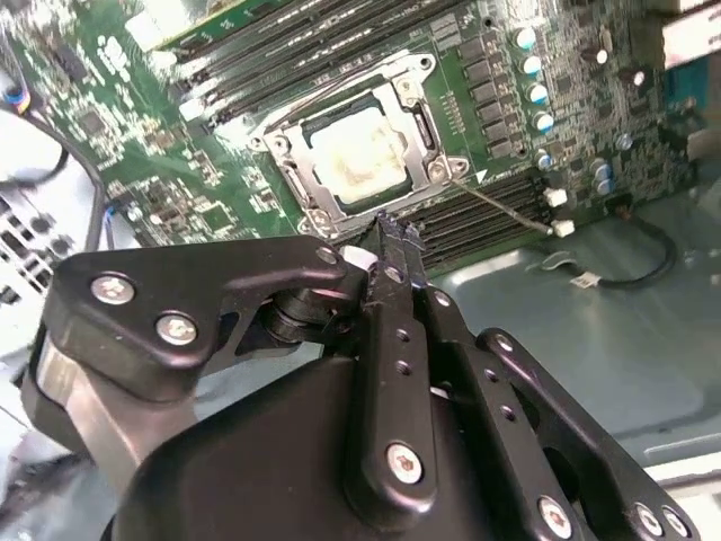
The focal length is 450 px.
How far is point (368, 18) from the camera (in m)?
0.20
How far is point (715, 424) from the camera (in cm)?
15.0
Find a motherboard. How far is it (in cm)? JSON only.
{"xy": [251, 118], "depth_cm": 22.8}
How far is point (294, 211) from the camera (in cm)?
25.6
